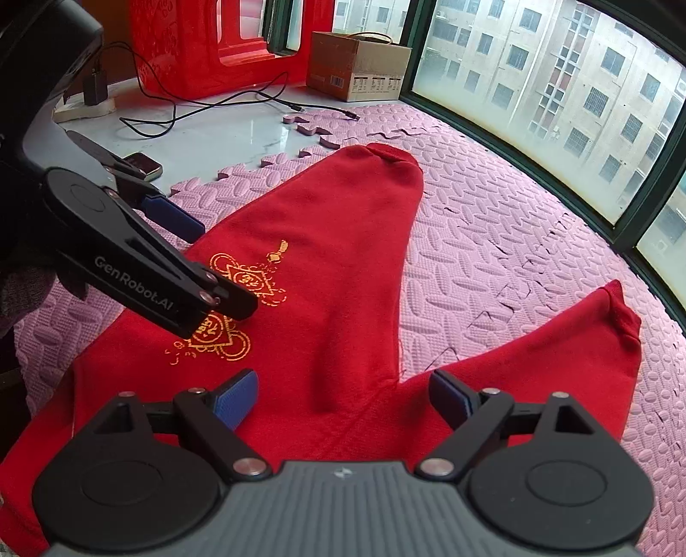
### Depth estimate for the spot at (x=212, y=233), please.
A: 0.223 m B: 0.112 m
A

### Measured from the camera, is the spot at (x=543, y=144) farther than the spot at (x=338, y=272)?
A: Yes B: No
A

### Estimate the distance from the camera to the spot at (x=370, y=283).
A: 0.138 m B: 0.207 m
B

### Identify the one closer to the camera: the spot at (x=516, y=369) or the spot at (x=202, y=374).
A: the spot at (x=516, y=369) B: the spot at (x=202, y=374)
B

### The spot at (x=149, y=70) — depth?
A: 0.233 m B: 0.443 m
B

